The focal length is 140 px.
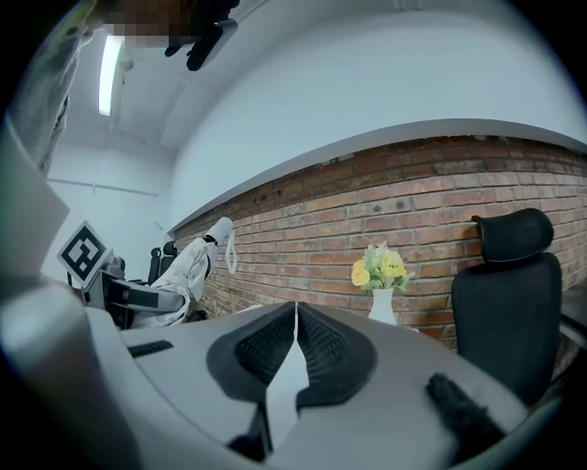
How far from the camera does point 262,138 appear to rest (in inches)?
24.85

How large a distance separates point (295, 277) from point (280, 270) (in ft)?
0.326

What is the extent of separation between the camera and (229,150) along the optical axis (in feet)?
2.678

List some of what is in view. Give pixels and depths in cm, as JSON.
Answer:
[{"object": "umbrella", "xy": [189, 266], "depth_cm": 19.2}, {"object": "vase", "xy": [382, 307], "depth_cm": 32.0}]

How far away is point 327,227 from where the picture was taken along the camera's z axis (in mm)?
575

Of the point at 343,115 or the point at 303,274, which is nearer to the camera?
the point at 343,115

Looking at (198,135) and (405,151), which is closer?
(405,151)

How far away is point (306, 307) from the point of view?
0.322 ft

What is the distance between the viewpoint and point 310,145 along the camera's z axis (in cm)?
47.5

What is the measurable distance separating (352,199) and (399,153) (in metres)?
0.268

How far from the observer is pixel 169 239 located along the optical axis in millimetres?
2117

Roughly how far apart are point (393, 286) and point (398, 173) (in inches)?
16.09

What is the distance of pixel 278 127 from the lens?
0.575m

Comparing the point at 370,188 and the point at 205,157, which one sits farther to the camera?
the point at 205,157

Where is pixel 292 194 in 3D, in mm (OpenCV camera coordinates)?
(-13, -207, 685)

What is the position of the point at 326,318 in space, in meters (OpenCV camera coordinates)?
(0.020, 0.054, 0.081)

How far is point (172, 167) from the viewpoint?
86.74 inches

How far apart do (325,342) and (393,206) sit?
53.0 centimetres
